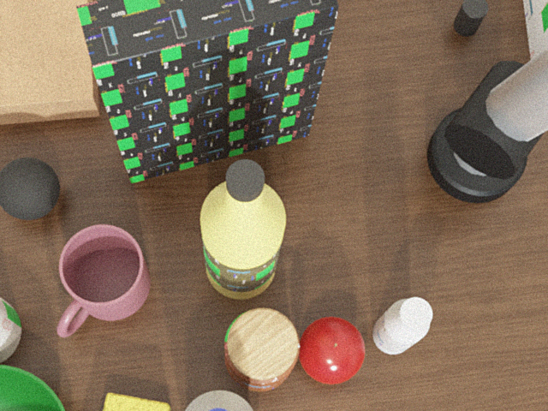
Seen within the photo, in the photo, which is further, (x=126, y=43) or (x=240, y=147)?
(x=240, y=147)

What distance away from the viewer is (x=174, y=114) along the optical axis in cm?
86.0

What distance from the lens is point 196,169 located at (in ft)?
3.333

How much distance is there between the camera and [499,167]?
90.7 cm

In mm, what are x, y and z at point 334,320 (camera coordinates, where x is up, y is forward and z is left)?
(-117, 923, -61)

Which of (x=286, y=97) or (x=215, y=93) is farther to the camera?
(x=286, y=97)

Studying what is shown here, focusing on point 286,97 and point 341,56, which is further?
point 341,56

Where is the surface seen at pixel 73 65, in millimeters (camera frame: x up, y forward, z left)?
(152, 990, 219)

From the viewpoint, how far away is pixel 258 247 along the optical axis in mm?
790

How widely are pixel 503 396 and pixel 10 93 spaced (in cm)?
61.7

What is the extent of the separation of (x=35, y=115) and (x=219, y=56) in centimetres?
32.0

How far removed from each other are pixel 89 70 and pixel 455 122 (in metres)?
0.396

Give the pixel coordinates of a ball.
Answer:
(28, 188)

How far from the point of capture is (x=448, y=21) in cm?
108.4

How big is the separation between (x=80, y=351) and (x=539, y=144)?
56.2cm

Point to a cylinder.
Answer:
(470,17)

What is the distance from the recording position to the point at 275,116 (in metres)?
0.945

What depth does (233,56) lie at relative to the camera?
0.780 m

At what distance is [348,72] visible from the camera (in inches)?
41.69
